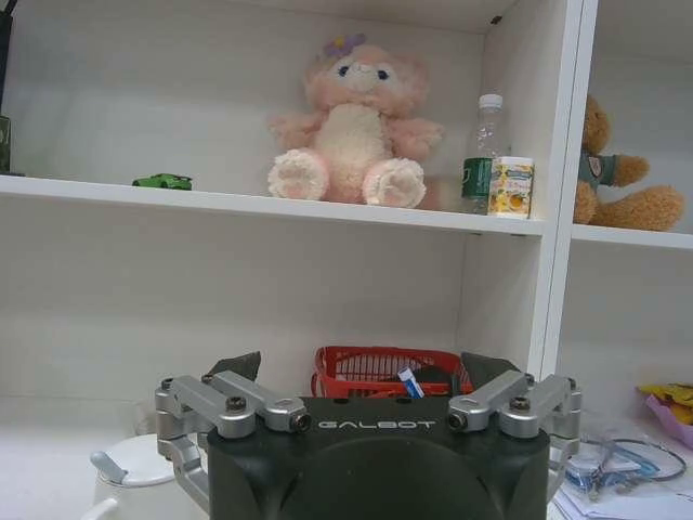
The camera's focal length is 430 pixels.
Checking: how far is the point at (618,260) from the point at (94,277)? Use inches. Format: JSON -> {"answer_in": 36.4}
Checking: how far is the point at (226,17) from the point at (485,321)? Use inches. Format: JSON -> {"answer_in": 24.9}
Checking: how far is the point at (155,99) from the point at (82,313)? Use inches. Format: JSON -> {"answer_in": 14.6}
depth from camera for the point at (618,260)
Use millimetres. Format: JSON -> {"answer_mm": 781}
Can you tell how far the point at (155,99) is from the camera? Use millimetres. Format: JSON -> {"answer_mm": 677}
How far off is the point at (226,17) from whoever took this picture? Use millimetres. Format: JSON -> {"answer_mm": 676}
